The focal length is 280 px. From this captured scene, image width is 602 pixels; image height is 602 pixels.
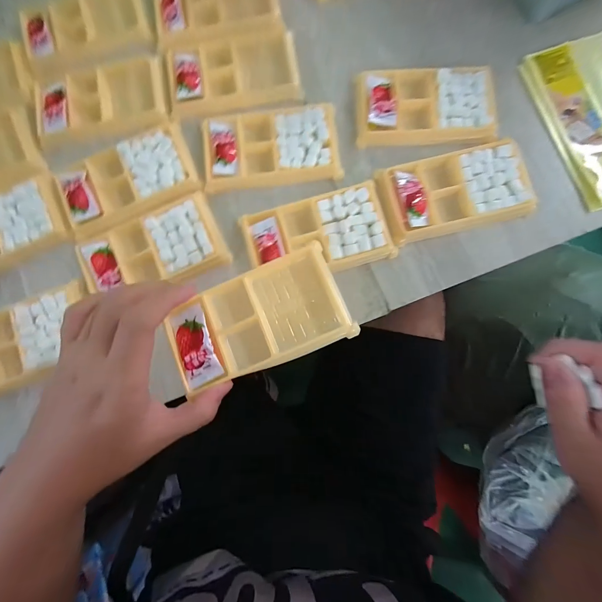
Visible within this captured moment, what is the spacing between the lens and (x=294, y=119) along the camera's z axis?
0.28 meters

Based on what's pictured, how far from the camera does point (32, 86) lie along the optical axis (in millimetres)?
296

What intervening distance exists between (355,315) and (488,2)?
0.36m

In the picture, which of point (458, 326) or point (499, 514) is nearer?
point (499, 514)

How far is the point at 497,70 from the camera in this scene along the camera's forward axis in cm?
29.3

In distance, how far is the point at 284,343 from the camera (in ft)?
0.71

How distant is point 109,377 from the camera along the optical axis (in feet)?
0.54

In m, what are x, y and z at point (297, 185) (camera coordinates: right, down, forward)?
(-0.004, -0.116, 0.285)

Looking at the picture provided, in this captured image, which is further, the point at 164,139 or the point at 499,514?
the point at 499,514

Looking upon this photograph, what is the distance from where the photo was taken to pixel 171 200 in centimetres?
28.0

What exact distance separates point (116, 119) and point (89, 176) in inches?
2.83

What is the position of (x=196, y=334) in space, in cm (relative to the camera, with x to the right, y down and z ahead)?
(-7.8, 2.5, 21.1)

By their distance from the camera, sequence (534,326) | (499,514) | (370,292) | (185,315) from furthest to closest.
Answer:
1. (534,326)
2. (499,514)
3. (370,292)
4. (185,315)

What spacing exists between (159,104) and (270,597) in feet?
1.45

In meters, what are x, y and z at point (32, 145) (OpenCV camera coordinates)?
(-0.278, -0.161, 0.294)

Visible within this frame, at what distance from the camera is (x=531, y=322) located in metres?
0.54

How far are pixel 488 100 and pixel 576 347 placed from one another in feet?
0.80

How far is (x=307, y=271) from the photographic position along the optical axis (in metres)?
0.22

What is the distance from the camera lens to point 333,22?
0.30 meters

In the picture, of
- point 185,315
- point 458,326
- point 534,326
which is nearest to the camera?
point 185,315

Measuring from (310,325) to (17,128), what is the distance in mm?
362

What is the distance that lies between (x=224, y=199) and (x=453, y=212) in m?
0.22
